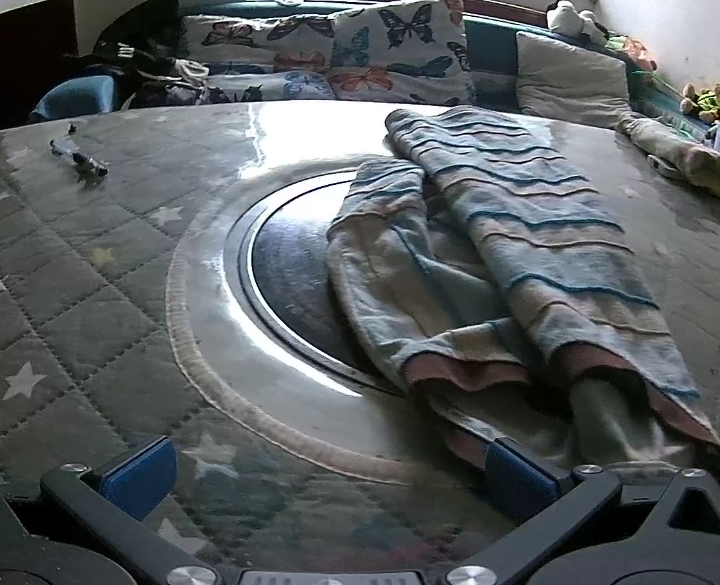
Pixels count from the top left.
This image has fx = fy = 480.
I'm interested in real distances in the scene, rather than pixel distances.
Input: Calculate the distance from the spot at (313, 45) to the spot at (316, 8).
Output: 0.29 meters
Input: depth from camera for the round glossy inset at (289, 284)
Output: 0.33 meters
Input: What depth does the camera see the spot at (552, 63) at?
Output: 1.80 meters
